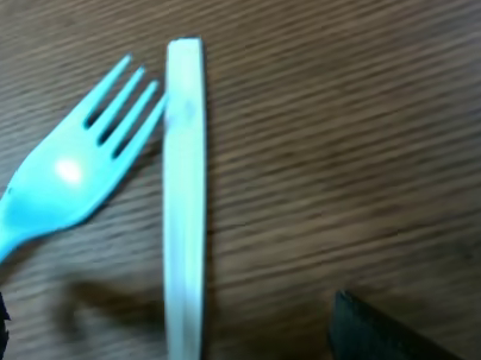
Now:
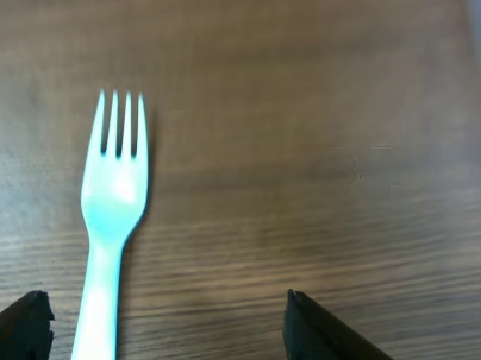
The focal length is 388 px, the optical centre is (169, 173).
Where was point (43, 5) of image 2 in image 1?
out of view
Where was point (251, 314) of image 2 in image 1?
[336, 269]
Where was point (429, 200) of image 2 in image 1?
out of view
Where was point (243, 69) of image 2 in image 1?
out of view
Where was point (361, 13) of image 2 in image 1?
out of view
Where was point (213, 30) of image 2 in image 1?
out of view
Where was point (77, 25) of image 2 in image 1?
out of view
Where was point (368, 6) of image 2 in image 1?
out of view
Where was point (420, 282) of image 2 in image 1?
out of view
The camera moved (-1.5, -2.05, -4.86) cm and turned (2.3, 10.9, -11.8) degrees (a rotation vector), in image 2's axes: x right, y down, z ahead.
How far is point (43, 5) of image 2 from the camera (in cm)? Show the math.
Match in image 1: out of view, so can't triangulate
Depth ≈ 16.4 cm
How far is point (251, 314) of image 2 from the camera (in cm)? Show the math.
Match in image 1: (336, 269)
Lens distortion: small
With the camera's turn undone = (336, 269) rotated by (-2.3, -10.9, 11.8) degrees = (233, 303)
Disparity in x = 233 - 251 = -18 px
Pixels from centre = 233 - 169 = 64 px
Depth = (focal length · move right - pixels from centre · move ahead) / disparity = (388 · (-1.5) - 64 · (-4.86)) / (-18) = (-582 - (-311.04)) / (-18) = -270.96 / (-18) = 15.1 cm
